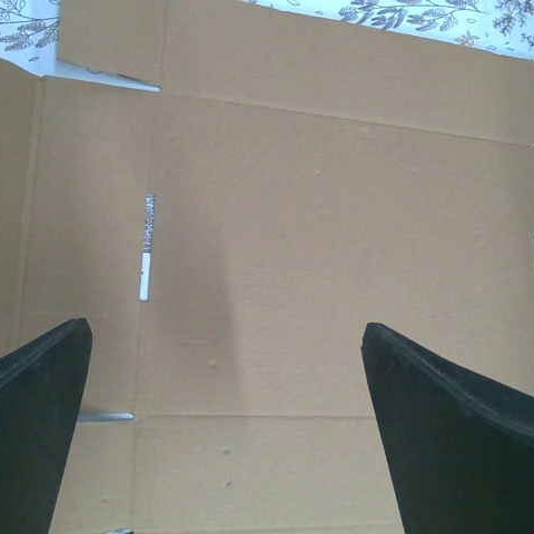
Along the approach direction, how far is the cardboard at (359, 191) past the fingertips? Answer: Roughly 5.7 in.
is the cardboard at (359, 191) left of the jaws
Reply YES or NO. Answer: NO
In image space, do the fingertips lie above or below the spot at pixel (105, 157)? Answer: Below.
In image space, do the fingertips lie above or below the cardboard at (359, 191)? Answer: Below.
